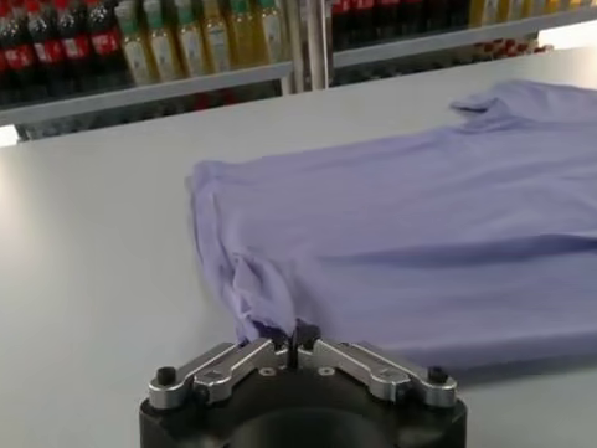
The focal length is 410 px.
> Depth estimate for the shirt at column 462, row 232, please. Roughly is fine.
322 millimetres
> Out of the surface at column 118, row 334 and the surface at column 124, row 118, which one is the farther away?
The surface at column 124, row 118
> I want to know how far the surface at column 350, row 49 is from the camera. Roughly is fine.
1157 millimetres
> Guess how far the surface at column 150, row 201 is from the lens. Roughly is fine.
413 millimetres
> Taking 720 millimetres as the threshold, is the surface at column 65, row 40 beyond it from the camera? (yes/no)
Yes
